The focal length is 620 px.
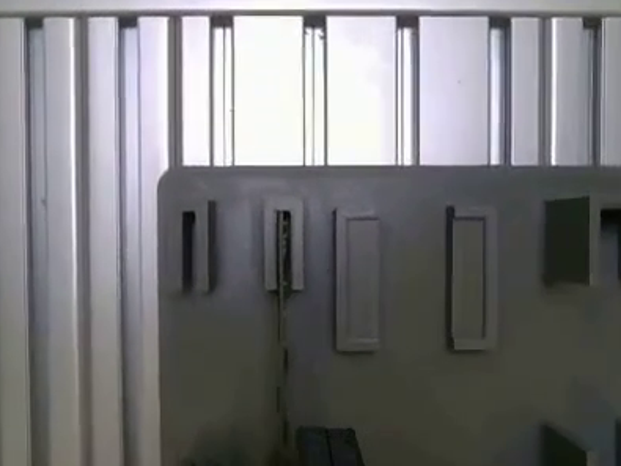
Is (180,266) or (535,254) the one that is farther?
(535,254)

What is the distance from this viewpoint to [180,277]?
23.2 cm

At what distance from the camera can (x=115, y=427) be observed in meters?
0.256

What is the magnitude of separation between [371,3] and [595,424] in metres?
0.201

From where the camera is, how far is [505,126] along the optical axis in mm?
273

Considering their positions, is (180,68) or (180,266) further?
(180,68)

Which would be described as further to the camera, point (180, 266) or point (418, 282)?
point (418, 282)

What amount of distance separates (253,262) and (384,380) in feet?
0.240

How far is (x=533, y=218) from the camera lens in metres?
0.262

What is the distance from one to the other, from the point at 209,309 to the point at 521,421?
0.454 ft

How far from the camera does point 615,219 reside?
26.4 centimetres

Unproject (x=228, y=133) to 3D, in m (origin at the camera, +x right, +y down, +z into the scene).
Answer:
(-0.035, -0.042, 0.264)

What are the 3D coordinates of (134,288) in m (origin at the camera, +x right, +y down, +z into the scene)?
(-0.075, 0.024, 0.260)

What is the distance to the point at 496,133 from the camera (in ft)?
0.894

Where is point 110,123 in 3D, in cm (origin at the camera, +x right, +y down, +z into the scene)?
(-8.5, -4.6, 26.0)

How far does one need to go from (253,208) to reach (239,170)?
17mm

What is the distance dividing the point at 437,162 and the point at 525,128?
4.1cm

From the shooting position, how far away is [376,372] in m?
0.257

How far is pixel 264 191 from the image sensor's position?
0.841 feet

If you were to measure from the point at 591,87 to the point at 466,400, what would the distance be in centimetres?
14.6

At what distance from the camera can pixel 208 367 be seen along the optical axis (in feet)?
0.832
